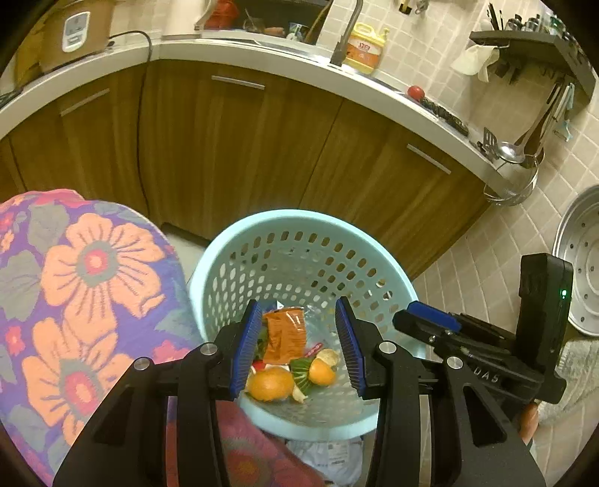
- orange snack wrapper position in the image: x=286, y=333
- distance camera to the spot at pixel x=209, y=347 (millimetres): 76
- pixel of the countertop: x=261, y=56
